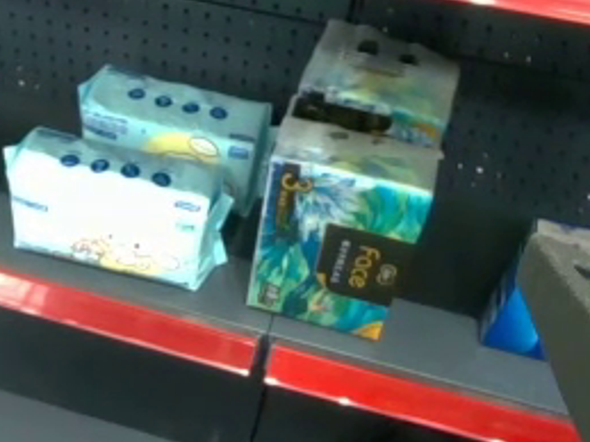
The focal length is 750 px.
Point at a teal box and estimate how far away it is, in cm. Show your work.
Location: (349, 178)
Edge pixels: (264, 206), (413, 248)
Span in pixels = √((413 − 264)² + (248 − 206)²) = 155 px
Physical span ≈ 12.9 cm
Distance from the camera = focal length × physical span ÷ span in pixels = 750 × 12.9 ÷ 155 = 62.4 cm
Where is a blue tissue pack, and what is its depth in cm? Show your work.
Location: (121, 208)
Edge pixels: (101, 267), (127, 149)
Span in pixels = √((127 − 101)² + (267 − 149)²) = 121 px
Physical span ≈ 11.8 cm
Distance from the camera = focal length × physical span ÷ span in pixels = 750 × 11.8 ÷ 121 = 73.1 cm
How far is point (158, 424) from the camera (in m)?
1.060
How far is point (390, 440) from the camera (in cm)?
106.2
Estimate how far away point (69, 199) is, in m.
0.705
